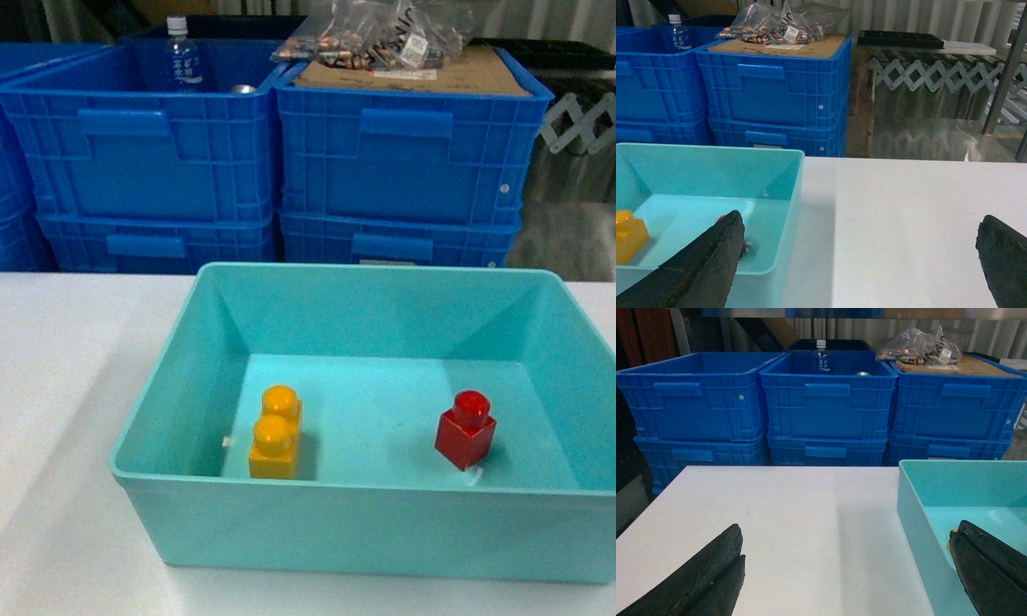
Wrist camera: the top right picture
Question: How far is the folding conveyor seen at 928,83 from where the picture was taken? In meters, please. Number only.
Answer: 1.510

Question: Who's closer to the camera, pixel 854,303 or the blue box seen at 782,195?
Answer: pixel 854,303

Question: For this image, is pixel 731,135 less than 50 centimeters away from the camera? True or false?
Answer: false

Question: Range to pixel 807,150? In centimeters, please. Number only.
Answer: 69.5

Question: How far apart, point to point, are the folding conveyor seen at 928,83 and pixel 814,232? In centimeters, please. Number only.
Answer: 132.0

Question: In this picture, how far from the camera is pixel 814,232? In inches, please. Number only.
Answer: 17.3

